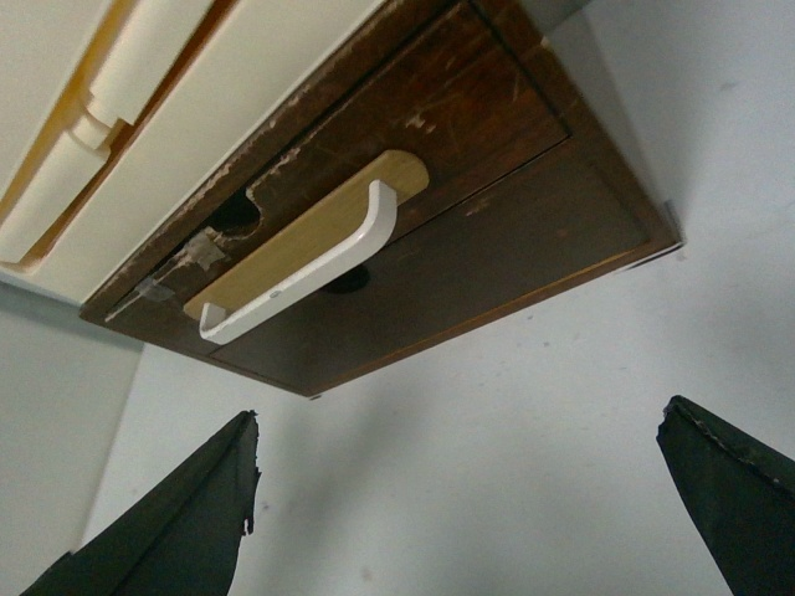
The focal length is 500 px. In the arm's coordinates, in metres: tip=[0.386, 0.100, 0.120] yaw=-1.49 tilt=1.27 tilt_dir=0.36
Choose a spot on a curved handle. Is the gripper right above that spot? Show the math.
Curved handle: pixel (219, 328)
Spot straight below the gripper: (716, 558)
Offset right in the image ≈ -0.186 m
Offset up in the image ≈ 0.121 m
Image right, in the arm's axes = (cos(yaw), sin(yaw)) = (cos(-1.49), sin(-1.49)) = (0.081, -0.997)
Image up, in the arm's axes = (-sin(yaw), cos(yaw)) = (0.997, 0.081)
Move = offset right × image right + offset up × image up = -0.186 × (0.081, -0.997) + 0.121 × (0.997, 0.081) = (0.106, 0.195) m
Target = tip + move = (0.386, 0.100) + (0.106, 0.195) = (0.492, 0.295) m
Length of the move = √(0.106² + 0.195²) = 0.222 m
Lined up (within 0.02 m)? 0.222 ≥ 0.02, so no
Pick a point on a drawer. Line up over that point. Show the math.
Drawer: pixel (531, 207)
Spot straight below the gripper: (716, 558)
Offset right in the image ≈ -0.009 m
Offset up in the image ≈ 0.152 m
Image right, in the arm's axes = (cos(yaw), sin(yaw)) = (cos(-1.49), sin(-1.49)) = (0.081, -0.997)
Image up, in the arm's axes = (-sin(yaw), cos(yaw)) = (0.997, 0.081)
Move = offset right × image right + offset up × image up = -0.009 × (0.081, -0.997) + 0.152 × (0.997, 0.081) = (0.151, 0.021) m
Target = tip + move = (0.386, 0.100) + (0.151, 0.021) = (0.537, 0.121) m
Length of the move = √(0.151² + 0.021²) = 0.152 m
Lined up already (within 0.02 m)? 0.152 ≥ 0.02, so no
